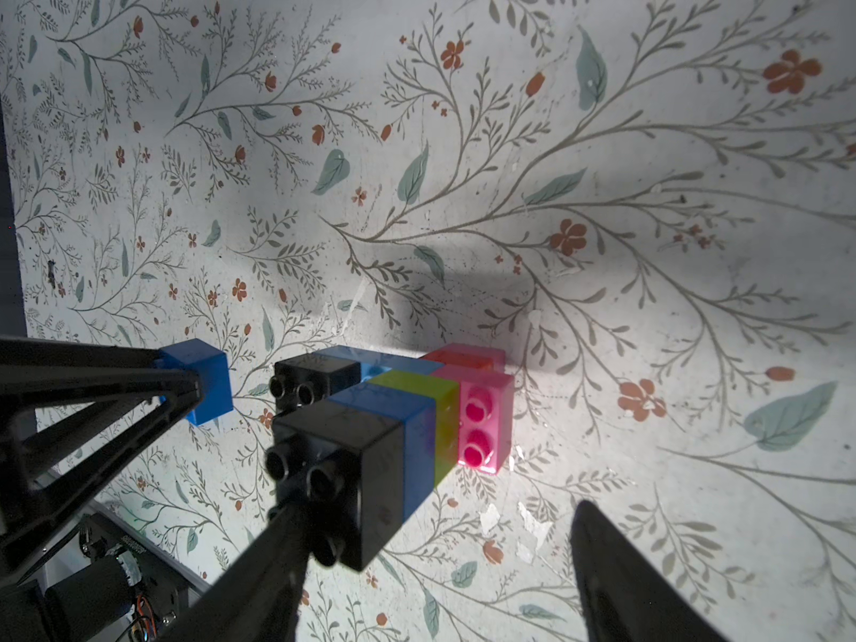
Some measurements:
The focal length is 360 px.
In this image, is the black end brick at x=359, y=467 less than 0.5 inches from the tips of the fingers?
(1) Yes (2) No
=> 2
